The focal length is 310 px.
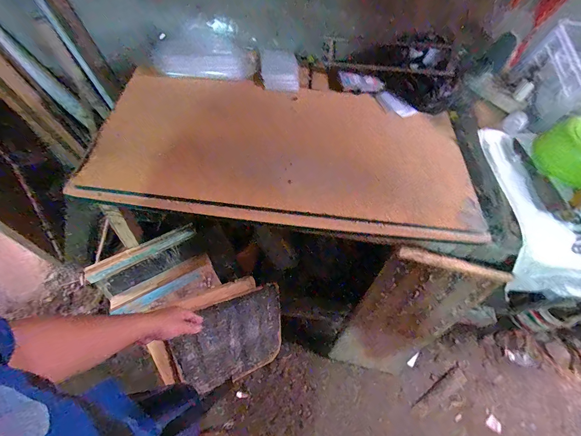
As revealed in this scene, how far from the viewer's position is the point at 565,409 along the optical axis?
4.350 feet

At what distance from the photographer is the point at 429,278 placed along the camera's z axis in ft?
2.923

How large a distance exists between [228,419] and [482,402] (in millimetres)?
1067

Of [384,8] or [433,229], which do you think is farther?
[384,8]

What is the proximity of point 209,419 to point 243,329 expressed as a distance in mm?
375

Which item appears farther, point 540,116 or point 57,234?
point 57,234

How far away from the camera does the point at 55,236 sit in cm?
141.4

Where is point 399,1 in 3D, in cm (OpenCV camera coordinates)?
(33.6, -66.7, 95.2)

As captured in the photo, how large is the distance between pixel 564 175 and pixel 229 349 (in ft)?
3.893

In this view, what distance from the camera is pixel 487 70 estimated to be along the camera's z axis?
101.6 centimetres

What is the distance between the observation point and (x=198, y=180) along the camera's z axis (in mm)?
1108

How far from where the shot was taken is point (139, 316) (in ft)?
1.805

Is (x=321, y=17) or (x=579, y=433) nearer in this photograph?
(x=321, y=17)

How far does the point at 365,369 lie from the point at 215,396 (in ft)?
1.974

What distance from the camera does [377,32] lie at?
39.75 inches

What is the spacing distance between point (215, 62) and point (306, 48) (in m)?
0.316

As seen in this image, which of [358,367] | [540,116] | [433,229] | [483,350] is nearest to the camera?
[433,229]

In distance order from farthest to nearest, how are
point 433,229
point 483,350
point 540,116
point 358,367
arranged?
point 483,350
point 358,367
point 540,116
point 433,229

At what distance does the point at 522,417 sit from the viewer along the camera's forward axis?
4.278 feet

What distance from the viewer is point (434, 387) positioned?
1.319 meters

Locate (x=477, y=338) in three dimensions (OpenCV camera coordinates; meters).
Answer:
(0.861, 0.551, 1.418)

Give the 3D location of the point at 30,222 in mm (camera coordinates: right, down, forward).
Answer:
(-1109, 21, 1318)

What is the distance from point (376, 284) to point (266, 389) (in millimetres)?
680
